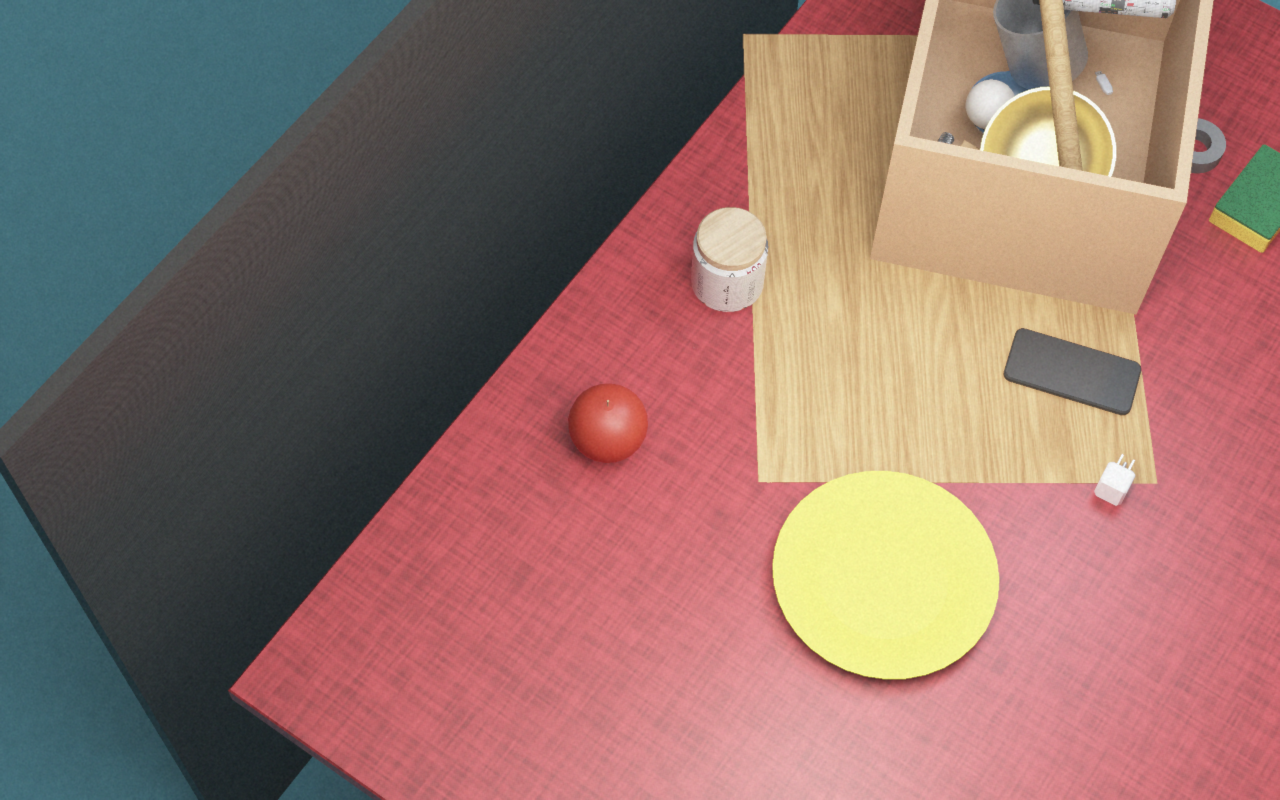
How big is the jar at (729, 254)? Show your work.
Real size ≈ 11.6 cm
Opposite edges: (725, 311), (733, 207)
Size in the image = sqrt((733 - 725)^2 + (311 - 207)^2) = 104 px
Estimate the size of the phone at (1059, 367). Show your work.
Real size ≈ 14.1 cm
Opposite edges: (1009, 352), (1135, 390)
Size in the image = sqrt((1135 - 1009)^2 + (390 - 352)^2) = 132 px
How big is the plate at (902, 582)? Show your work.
Real size ≈ 22.9 cm
Opposite edges: (785, 524), (987, 625)
Size in the image = sqrt((987 - 785)^2 + (625 - 524)^2) = 226 px
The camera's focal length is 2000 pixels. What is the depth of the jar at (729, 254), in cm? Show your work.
Depth = focal length * real size / size in the image = 2000 * 11.6 / 104 = 223.1 cm
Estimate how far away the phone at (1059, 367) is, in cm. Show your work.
Depth = focal length * real size / size in the image = 2000 * 14.1 / 132 = 213.6 cm
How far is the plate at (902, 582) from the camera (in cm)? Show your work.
Depth = focal length * real size / size in the image = 2000 * 22.9 / 226 = 202.7 cm
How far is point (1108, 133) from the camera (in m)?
2.176
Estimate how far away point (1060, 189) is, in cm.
205.6
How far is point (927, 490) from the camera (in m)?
2.092
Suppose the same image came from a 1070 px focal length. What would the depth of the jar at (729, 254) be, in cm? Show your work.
Depth = focal length * real size / size in the image = 1070 * 11.6 / 104 = 119.3 cm
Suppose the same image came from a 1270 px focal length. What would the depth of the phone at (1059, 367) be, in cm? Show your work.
Depth = focal length * real size / size in the image = 1270 * 14.1 / 132 = 135.7 cm
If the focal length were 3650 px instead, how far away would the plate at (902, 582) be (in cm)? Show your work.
Depth = focal length * real size / size in the image = 3650 * 22.9 / 226 = 369.8 cm
